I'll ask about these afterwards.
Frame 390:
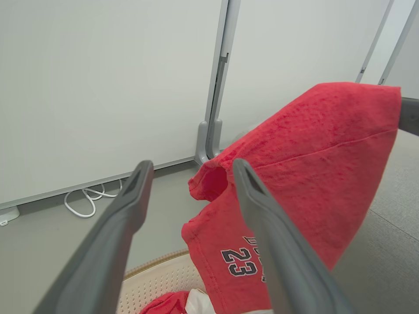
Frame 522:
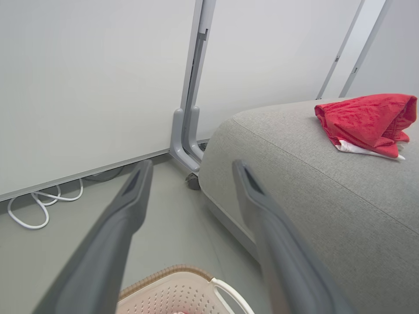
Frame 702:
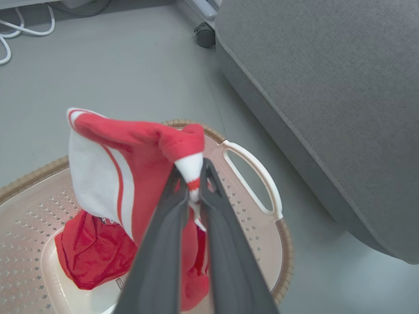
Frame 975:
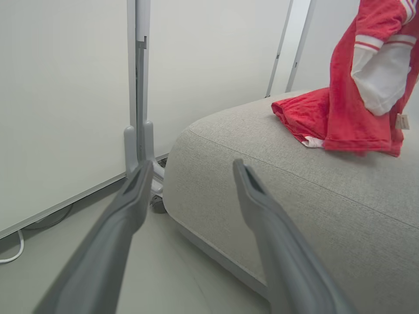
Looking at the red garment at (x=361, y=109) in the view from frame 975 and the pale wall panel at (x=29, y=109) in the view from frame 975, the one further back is the pale wall panel.
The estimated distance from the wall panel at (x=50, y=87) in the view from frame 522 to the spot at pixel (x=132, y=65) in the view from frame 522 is 204mm.
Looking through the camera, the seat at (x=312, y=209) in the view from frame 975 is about 319mm away.
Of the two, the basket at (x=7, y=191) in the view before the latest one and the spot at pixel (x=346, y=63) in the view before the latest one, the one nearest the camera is the basket at (x=7, y=191) in the view before the latest one.
